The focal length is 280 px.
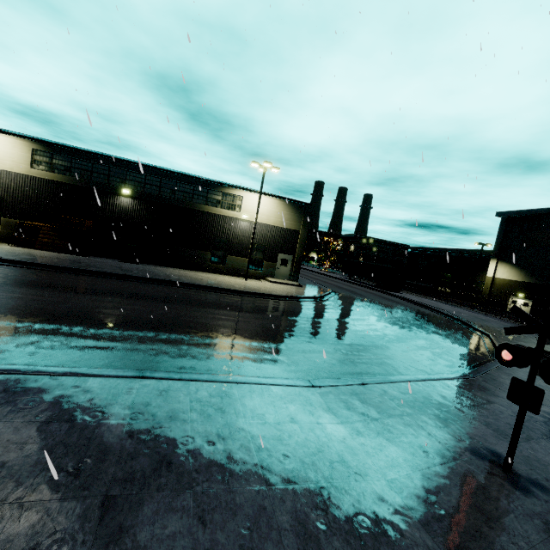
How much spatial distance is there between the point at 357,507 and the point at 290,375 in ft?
12.9

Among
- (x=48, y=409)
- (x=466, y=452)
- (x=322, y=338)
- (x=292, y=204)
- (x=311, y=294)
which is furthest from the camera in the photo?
(x=292, y=204)

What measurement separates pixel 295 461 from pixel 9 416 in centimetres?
401

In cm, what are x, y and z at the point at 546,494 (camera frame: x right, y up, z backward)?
(417, -338, -423)

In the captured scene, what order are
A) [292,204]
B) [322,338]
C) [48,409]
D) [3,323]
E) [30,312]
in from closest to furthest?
1. [48,409]
2. [3,323]
3. [30,312]
4. [322,338]
5. [292,204]

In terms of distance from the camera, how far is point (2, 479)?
290 cm

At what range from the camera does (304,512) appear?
3.18 metres

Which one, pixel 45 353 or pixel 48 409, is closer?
pixel 48 409

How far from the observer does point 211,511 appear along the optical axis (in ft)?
9.77

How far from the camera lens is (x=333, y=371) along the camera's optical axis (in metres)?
8.10

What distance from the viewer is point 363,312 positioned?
771 inches

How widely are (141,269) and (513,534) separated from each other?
64.4 ft

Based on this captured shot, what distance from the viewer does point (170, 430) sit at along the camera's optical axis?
13.3 ft

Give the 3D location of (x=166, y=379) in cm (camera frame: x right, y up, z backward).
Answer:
(-214, -206, -542)

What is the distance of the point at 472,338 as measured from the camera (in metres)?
17.2

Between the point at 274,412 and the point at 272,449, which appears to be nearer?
the point at 272,449

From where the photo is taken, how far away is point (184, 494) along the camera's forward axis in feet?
10.2

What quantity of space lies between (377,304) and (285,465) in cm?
2308

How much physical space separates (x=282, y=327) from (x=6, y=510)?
377 inches

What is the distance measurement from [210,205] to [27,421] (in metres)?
22.4

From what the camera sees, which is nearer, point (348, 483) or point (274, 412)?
point (348, 483)

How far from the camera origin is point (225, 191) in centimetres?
2448

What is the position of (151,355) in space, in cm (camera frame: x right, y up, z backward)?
(-310, -202, -692)
